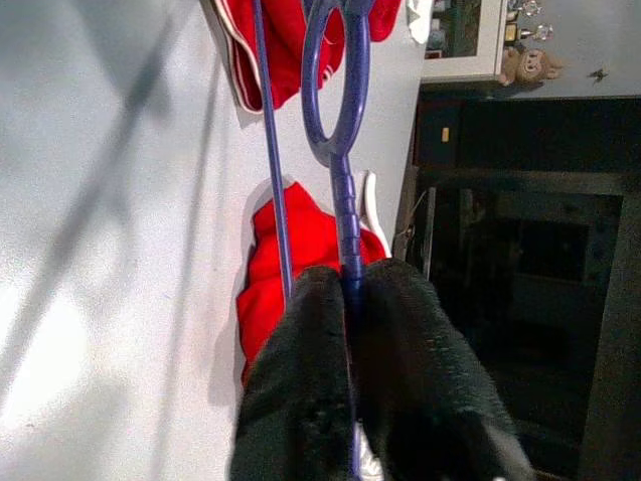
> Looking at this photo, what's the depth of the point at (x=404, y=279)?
About 8 centimetres.
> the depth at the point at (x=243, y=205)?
About 27 centimetres.
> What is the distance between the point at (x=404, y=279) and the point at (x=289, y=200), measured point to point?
Roughly 23 centimetres.
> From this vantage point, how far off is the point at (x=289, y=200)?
I'd say 30 centimetres.
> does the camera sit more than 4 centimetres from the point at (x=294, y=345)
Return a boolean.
true
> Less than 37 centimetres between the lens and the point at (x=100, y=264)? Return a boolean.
true
